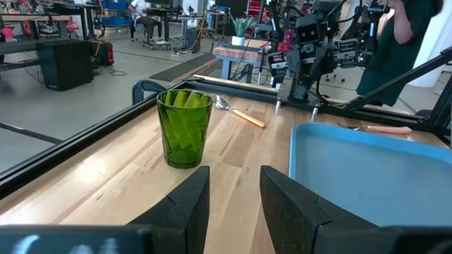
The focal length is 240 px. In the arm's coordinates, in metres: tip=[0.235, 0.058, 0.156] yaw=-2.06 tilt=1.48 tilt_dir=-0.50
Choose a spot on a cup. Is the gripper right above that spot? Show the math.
Cup: pixel (185, 127)
Going straight down, the gripper lands: below the image
Error right in the image: about -0.050 m
Error up in the image: about 0.247 m
Image right, in the arm's axes = (cos(yaw), sin(yaw)) = (cos(-2.06), sin(-2.06)) = (-0.470, -0.883)
Image up, in the arm's axes = (-sin(yaw), cos(yaw)) = (0.883, -0.470)
Move = error right * image right + error up * image up = -0.050 * (-0.470, -0.883) + 0.247 * (0.883, -0.470) = (0.242, -0.072) m
Goal = tip + move = (0.235, 0.058) + (0.242, -0.072) = (0.477, -0.014) m
Length of the move = sqrt(0.242^2 + (-0.072)^2) = 0.252 m
Lined up (within 0.02 m)? 0.252 >= 0.02, so no
